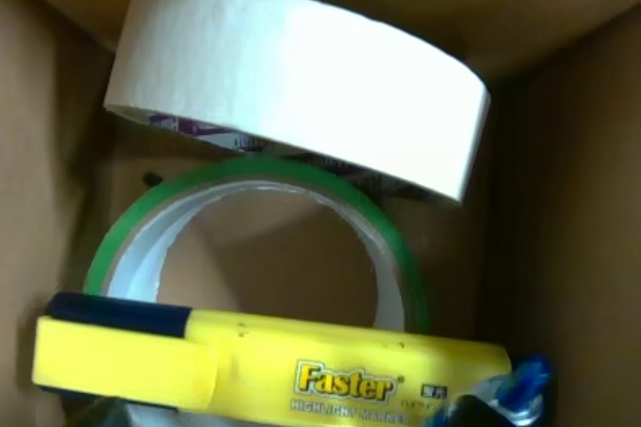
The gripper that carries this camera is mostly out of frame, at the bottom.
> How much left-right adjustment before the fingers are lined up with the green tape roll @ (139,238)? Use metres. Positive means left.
0.041
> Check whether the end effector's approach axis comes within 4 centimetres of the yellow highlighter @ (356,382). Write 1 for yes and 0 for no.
1
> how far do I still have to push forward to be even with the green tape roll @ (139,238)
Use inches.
2.1
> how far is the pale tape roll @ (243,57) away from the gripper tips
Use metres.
0.066
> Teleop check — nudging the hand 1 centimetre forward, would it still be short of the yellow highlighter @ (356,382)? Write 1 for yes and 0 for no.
1
